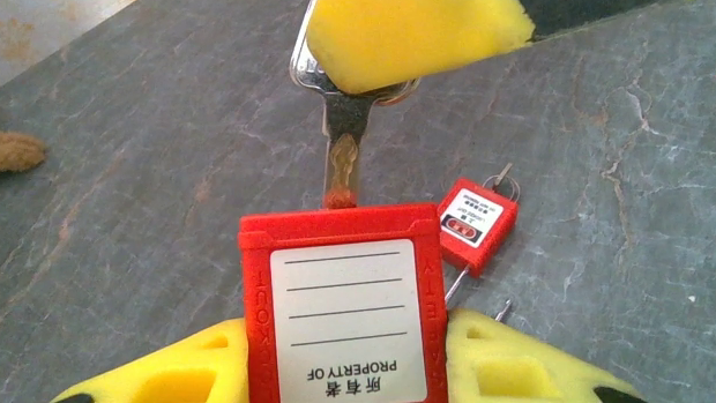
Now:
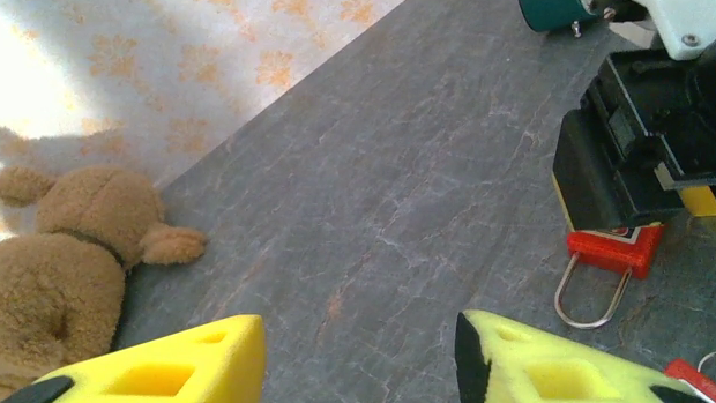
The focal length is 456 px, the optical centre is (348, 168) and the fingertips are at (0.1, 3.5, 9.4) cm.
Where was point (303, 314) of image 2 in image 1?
[169, 203]
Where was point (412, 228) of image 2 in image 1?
[274, 122]
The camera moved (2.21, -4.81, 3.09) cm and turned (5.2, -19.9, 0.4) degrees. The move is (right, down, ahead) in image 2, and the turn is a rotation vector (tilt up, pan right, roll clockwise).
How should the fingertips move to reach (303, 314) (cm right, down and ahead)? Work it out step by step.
Same point in image 1: (169, 203)
Lens distortion: small
Without the rotation = (169, 203) rotated by (-5.2, 19.9, -0.4) degrees = (335, 242)
Parallax in y = 242 − 314 = -72 px
Pixels from centre = 242 − 168 = 74 px
Depth = (focal length × move down − pixels from centre × move ahead) ÷ parallax = (456 × (-4.81) − 74 × 3.09) ÷ (-72) = (-2193.36 − 228.66) ÷ (-72) = -2422.02 ÷ (-72) = 33.6 cm
Right of the camera = (x − centre x) × depth ÷ focal length = (303 − 348) × 33.6 ÷ 456 = -3.3 cm
Down from the camera = (y − centre y) × depth ÷ focal length = (314 − 168) × 33.6 ÷ 456 = 10.8 cm
From the fingertips = (right, down, depth) − fingertips = (-3.3, 10.8, 33.6) − (0.1, 3.5, 9.4) = (-3.4, 7.3, 24.2) cm
Between the fingers? no
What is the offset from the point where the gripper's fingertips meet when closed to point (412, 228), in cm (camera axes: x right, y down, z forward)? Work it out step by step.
Same point in image 1: (274, 122)
Lens distortion: small
Without the rotation = (274, 122) rotated by (-5.2, 19.9, -0.4) degrees = (434, 164)
Parallax in y = 164 − 228 = -64 px
Pixels from centre = 164 − 168 = -4 px
Depth = (focal length × move down − pixels from centre × move ahead) ÷ parallax = (456 × (-4.81) − (-4) × 3.09) ÷ (-64) = (-2193.36 − (-12.36)) ÷ (-64) = -2181 ÷ (-64) = 34.1 cm
Right of the camera = (x − centre x) × depth ÷ focal length = (412 − 348) × 34.1 ÷ 456 = 4.8 cm
Down from the camera = (y − centre y) × depth ÷ focal length = (228 − 168) × 34.1 ÷ 456 = 4.5 cm
From the fingertips = (right, down, depth) − fingertips = (4.8, 4.5, 34.1) − (0.1, 3.5, 9.4) = (4.7, 1.0, 24.7) cm
Between the fingers? no
